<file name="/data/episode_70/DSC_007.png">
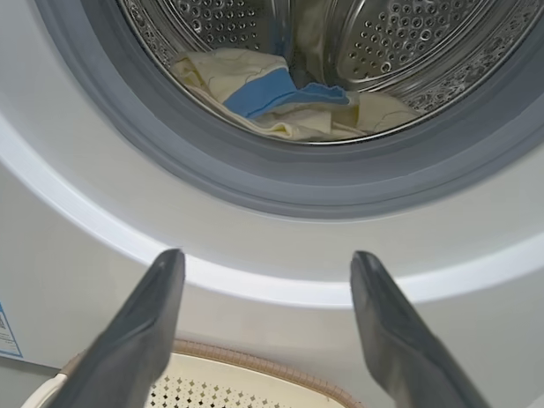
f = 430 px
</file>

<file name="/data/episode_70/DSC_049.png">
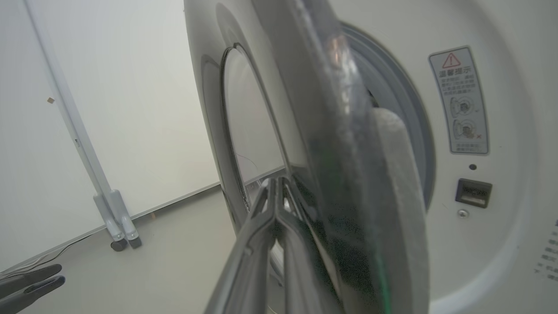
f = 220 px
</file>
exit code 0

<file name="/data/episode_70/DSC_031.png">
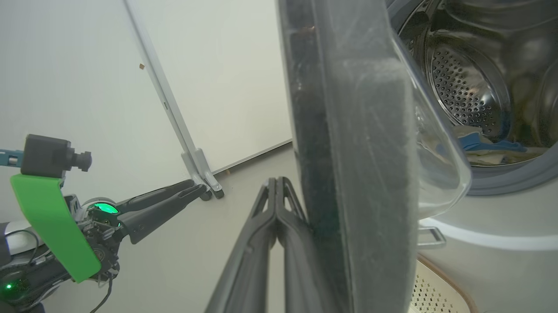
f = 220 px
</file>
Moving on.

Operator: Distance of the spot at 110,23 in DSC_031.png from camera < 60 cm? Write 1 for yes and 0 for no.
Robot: 0
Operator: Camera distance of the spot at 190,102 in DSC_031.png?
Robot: about 105.2 cm
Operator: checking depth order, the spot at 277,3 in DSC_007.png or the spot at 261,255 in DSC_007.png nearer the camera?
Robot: the spot at 261,255 in DSC_007.png
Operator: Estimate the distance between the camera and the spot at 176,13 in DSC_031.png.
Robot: about 90.7 cm
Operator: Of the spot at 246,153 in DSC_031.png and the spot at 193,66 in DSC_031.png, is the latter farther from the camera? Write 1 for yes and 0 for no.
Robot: 0
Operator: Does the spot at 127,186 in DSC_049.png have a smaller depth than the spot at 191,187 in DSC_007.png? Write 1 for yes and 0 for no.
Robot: 0
